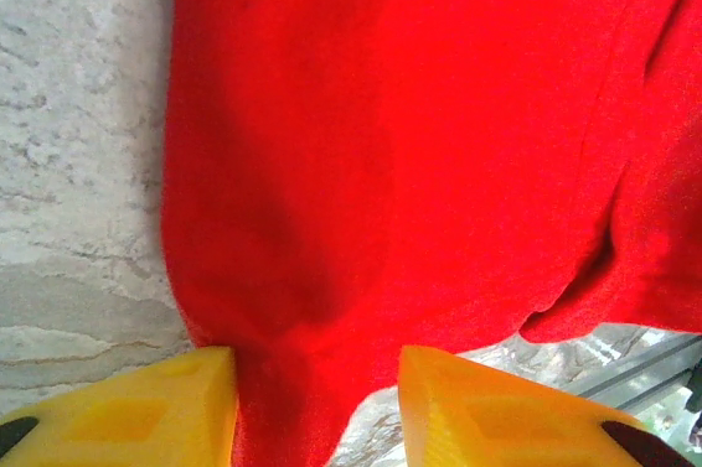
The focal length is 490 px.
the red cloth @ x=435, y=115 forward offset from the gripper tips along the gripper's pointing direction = 0.029m
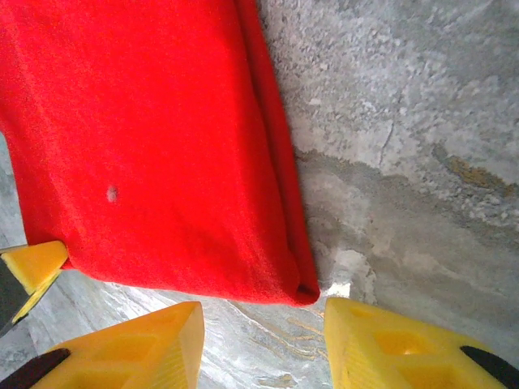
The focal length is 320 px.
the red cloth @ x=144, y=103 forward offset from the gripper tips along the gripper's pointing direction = 0.061m
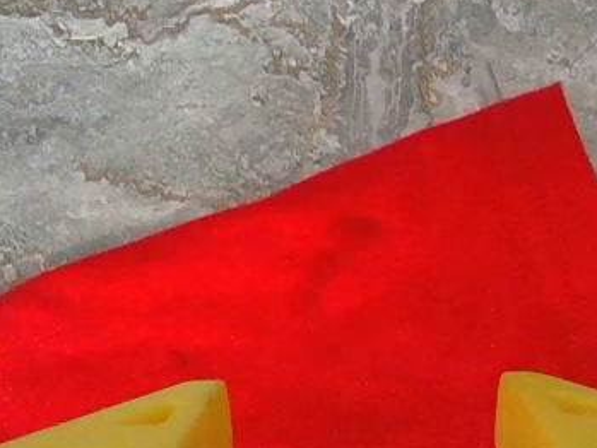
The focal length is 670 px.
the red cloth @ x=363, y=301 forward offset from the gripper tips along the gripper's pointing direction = 0.070m
